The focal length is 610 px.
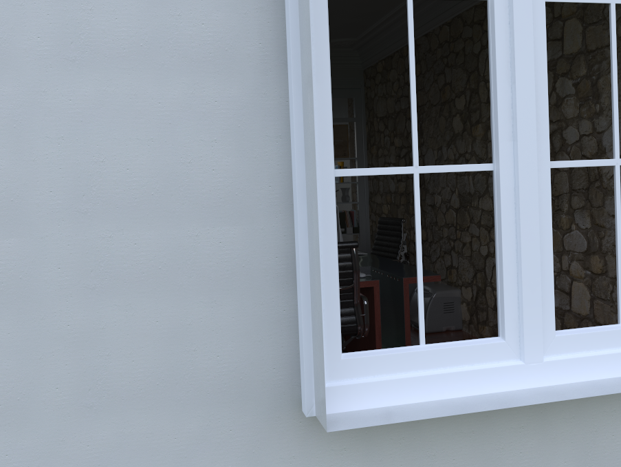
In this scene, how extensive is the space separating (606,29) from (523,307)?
236 centimetres

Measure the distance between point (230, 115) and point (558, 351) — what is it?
1.32 metres

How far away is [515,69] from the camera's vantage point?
1932mm

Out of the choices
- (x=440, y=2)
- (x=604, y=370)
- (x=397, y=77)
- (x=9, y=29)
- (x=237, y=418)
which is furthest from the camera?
(x=397, y=77)

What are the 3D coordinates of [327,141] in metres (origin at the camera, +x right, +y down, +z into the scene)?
(0.05, -0.28, 1.81)

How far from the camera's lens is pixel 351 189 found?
8.44 m

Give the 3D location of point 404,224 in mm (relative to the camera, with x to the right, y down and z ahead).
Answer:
(1030, -97, 6694)

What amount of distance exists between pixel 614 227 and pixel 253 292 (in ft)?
8.59

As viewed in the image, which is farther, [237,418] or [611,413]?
[611,413]

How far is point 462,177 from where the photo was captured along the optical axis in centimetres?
536

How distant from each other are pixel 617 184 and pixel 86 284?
5.78 feet

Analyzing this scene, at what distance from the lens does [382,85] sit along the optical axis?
23.2 feet

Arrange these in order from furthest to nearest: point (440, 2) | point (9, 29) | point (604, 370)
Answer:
point (440, 2)
point (604, 370)
point (9, 29)

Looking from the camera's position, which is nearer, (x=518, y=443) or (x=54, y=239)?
(x=54, y=239)

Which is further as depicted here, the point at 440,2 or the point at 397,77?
the point at 397,77

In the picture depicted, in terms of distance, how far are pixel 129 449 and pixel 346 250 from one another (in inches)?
79.6

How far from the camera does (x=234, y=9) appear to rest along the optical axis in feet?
6.03

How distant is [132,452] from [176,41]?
124 centimetres

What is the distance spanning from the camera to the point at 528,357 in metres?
2.01

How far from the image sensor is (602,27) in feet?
11.8

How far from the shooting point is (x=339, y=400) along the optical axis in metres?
1.86

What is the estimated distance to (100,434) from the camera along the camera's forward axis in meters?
1.83

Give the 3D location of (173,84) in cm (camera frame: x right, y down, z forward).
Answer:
(-41, -45, 181)
